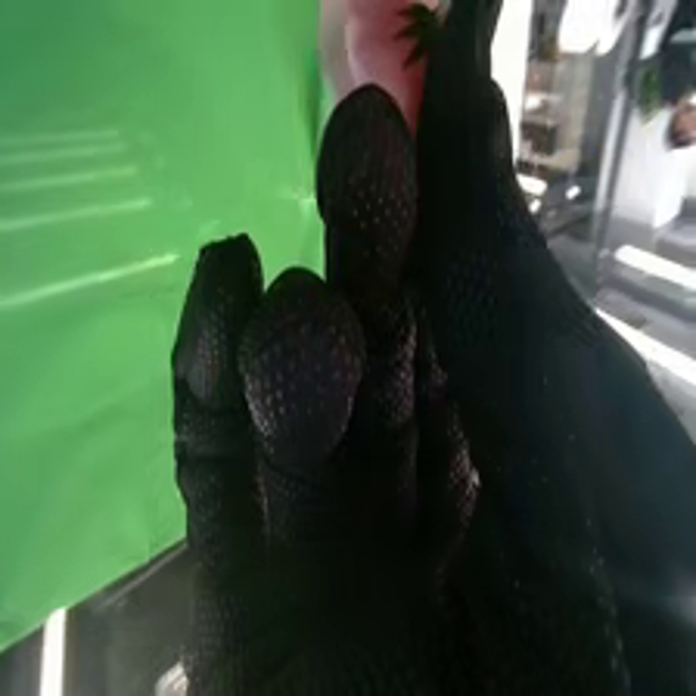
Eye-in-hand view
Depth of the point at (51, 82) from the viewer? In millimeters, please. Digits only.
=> 805
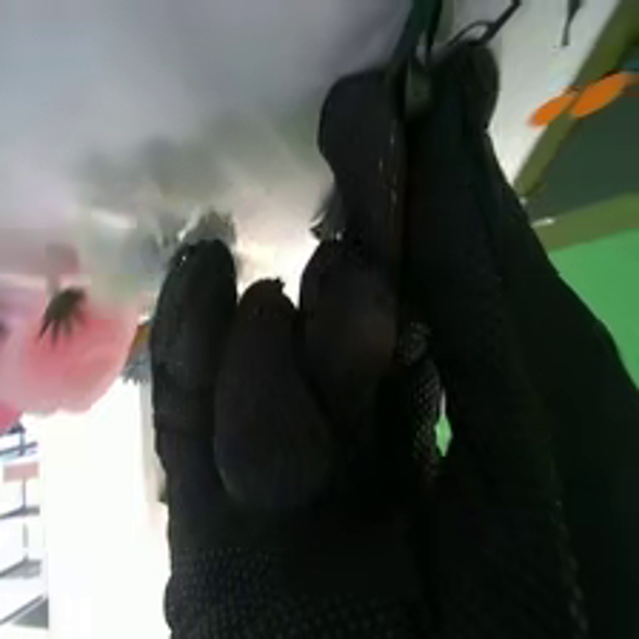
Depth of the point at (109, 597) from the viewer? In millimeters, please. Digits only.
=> 2605
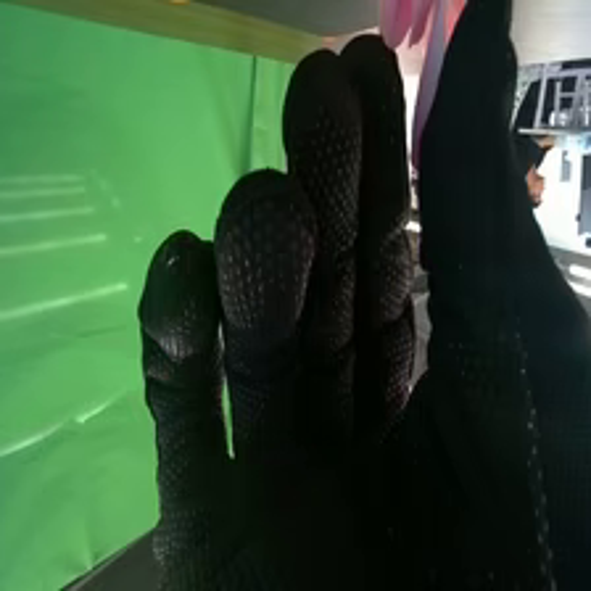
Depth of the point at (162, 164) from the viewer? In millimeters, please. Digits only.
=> 1056
